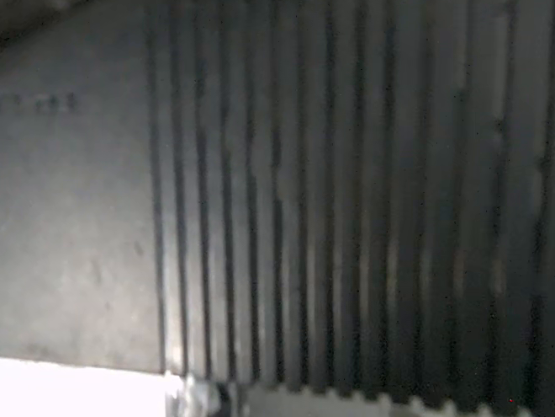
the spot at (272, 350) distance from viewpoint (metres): 0.07
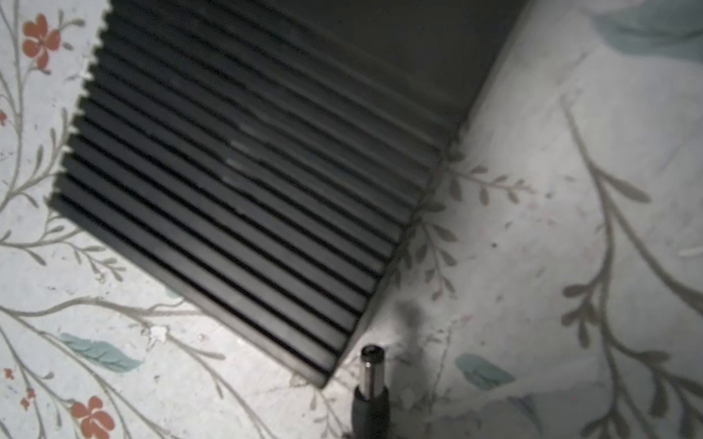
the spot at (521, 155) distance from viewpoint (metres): 0.08
